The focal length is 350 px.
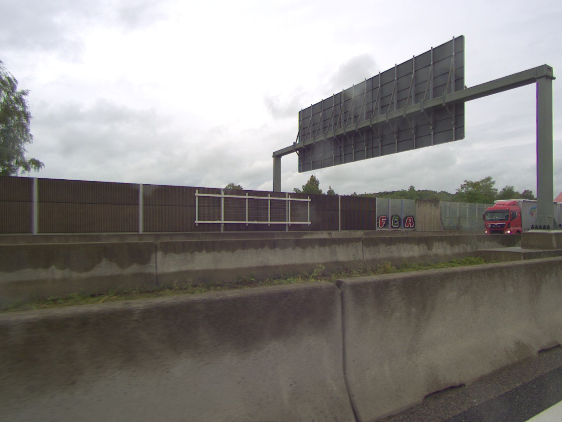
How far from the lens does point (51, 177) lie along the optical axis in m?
20.7

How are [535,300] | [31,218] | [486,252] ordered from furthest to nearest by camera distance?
[31,218]
[486,252]
[535,300]

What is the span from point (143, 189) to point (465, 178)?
56619 millimetres

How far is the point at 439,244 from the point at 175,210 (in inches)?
709

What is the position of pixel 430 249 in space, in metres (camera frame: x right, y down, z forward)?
(5.23, 1.29, 12.30)

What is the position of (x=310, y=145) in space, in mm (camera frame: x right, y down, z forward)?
(2278, -4938, 27428)

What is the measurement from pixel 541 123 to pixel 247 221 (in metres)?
19.5

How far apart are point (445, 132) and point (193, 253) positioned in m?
15.5

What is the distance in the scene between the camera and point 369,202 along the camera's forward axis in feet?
115

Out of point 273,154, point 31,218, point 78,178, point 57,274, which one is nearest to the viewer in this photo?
point 57,274

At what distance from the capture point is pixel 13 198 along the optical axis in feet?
64.2

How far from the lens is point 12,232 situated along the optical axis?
18.2m

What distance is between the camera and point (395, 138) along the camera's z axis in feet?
67.5

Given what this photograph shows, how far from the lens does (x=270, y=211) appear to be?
95.2 feet

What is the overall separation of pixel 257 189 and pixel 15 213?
1620 cm

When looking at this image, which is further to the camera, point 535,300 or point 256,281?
point 256,281

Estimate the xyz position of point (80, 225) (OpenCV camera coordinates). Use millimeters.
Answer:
(-12693, 888, 21416)

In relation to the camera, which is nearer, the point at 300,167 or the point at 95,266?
the point at 95,266

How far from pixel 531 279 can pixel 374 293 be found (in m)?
2.76

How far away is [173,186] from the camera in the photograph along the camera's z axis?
80.6ft

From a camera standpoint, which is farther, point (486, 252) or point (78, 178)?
point (78, 178)

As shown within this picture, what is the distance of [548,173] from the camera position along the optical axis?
14.0 metres

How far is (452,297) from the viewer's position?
345 cm
